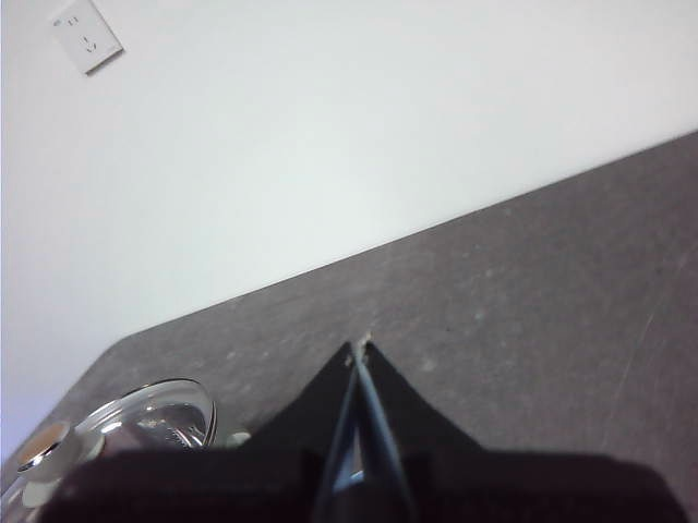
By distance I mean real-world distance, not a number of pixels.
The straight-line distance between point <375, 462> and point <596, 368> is forty centimetres.
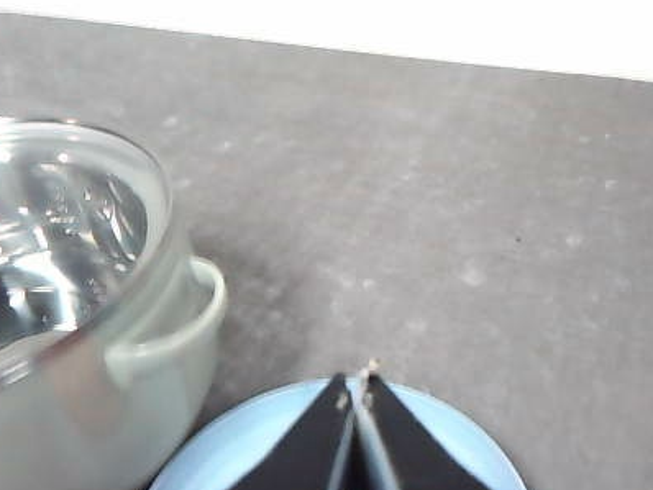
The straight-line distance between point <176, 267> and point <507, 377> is twenty-two centimetres.
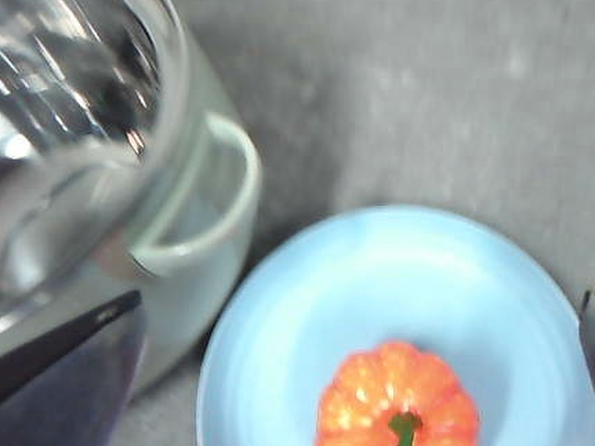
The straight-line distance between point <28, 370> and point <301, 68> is thirty-seven centimetres.
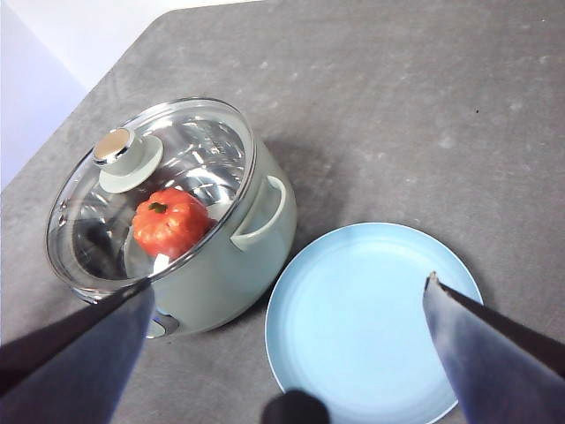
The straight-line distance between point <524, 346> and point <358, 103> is fifty centimetres.
